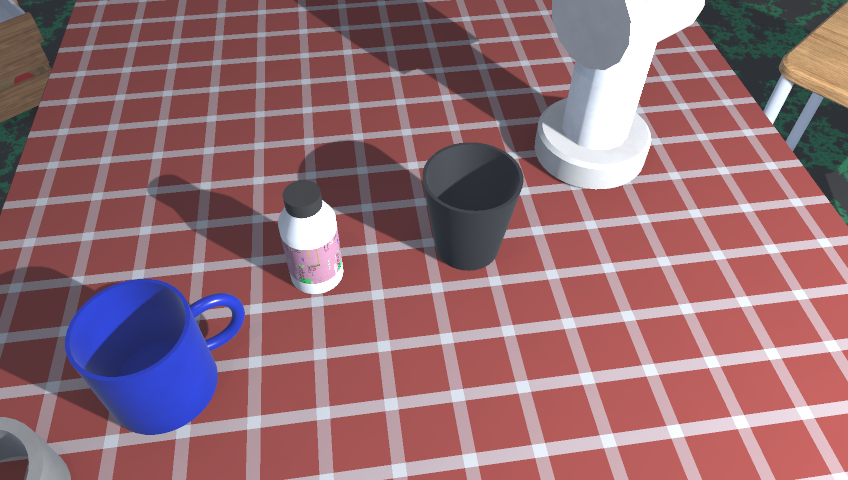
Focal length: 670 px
Prompt: Which would the camera see as farther away: the mug at pixel (139, 340) or pixel (607, 161)? Reply in plain English.
Response: Pixel (607, 161), I'd say.

Prompt: What is the range offset of pixel (692, 151) behind the bottle at pixel (310, 238)? Reply in plain English.
Response: Around 17.8 centimetres deeper.

Prompt: What is the direct line distance between the cup at pixel (470, 189) and the mug at pixel (139, 340)? Reply in plain English.
Response: Straight line: 31.3 centimetres.

Prompt: Is pixel (606, 136) nearer than 27 centimetres to the camera or not?
Response: Nope.

